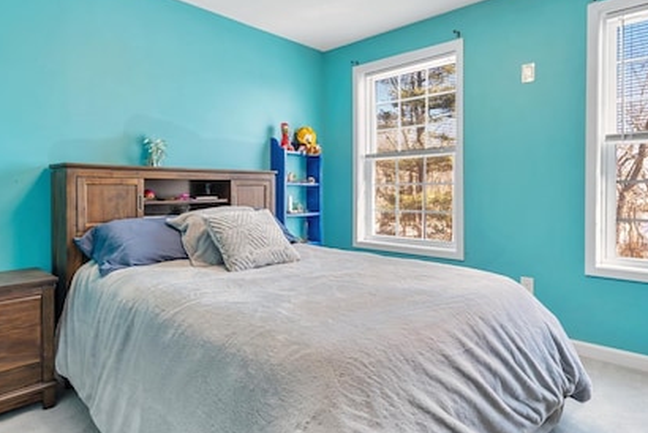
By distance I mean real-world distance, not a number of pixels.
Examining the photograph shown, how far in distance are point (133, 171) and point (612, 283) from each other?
3.24 metres

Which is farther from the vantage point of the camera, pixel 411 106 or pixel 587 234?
pixel 411 106

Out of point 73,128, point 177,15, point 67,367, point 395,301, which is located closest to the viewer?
point 395,301

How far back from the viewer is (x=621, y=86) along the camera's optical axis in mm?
2667

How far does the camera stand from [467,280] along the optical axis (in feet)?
6.06

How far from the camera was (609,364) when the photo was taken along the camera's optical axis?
2.70 metres

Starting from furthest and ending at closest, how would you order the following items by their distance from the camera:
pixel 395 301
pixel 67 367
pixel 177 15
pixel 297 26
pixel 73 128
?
1. pixel 297 26
2. pixel 177 15
3. pixel 73 128
4. pixel 67 367
5. pixel 395 301

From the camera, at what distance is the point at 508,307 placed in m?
1.67

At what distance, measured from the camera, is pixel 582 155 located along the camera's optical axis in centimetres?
276

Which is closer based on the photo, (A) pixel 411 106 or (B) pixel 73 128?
(B) pixel 73 128

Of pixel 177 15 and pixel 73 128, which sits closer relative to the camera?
pixel 73 128

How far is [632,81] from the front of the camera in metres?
2.63

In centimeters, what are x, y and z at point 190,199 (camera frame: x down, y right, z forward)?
(-13, -100, 295)

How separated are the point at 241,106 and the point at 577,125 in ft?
8.63

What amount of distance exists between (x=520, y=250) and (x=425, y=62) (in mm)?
1799

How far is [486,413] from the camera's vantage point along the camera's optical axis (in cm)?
130

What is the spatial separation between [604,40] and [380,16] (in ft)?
5.47

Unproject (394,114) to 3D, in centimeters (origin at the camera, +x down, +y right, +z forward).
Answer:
(-101, 68, 388)

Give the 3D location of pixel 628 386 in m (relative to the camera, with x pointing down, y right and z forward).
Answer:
(0.96, 1.73, 2.38)

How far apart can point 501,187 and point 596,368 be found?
1.34 m

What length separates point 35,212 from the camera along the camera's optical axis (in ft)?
7.95

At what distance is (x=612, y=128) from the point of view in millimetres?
2702

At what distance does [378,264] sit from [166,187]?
175cm
